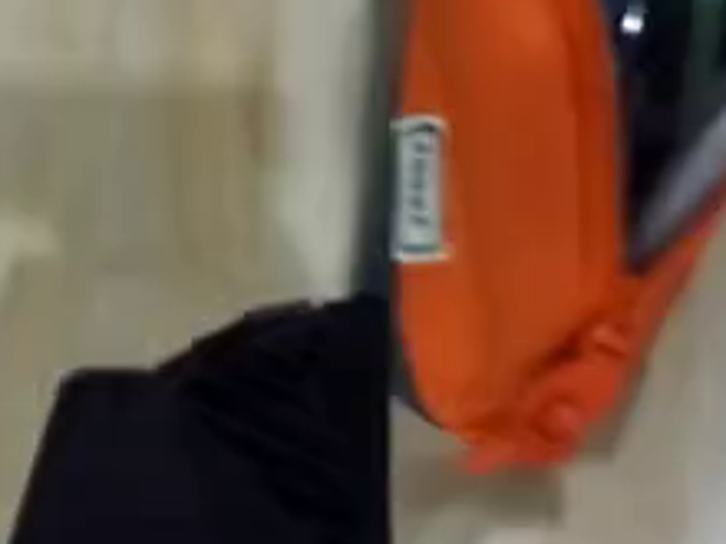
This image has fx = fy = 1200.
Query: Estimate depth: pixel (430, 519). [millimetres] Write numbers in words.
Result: three hundred forty-seven millimetres
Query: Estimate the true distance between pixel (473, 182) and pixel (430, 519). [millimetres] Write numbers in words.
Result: one hundred ten millimetres
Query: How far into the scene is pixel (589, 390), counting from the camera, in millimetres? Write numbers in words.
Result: two hundred sixty-eight millimetres
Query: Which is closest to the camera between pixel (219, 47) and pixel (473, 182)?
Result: pixel (473, 182)
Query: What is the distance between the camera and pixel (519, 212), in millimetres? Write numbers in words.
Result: two hundred seventy-seven millimetres
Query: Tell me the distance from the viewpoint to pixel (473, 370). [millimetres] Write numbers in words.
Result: two hundred ninety-eight millimetres
